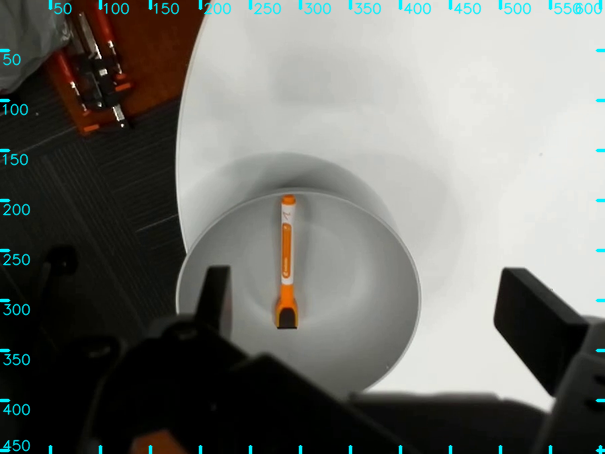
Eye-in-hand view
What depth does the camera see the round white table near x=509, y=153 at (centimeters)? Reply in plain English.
The estimated depth of the round white table near x=509, y=153 from the camera is 37.8 cm.
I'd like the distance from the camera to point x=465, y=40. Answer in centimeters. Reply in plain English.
Looking through the camera, point x=465, y=40 is about 34.8 cm away.
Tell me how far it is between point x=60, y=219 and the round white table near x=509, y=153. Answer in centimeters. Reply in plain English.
The Euclidean distance from point x=60, y=219 to the round white table near x=509, y=153 measures 105.3 cm.
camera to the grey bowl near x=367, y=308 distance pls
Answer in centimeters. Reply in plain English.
The grey bowl near x=367, y=308 appears at a camera distance of 40.6 cm.
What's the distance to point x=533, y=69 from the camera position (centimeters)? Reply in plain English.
From the lens, point x=533, y=69 is about 35.7 cm away.
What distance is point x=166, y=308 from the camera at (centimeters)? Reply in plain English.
Point x=166, y=308 sits 123.4 cm from the camera.
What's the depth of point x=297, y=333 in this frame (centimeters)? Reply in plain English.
From the viewpoint of this photo, point x=297, y=333 is 41.9 cm away.
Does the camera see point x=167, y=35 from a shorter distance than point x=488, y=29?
No
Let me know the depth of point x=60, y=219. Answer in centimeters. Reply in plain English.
Along the camera's viewing axis, point x=60, y=219 is 113.8 cm out.
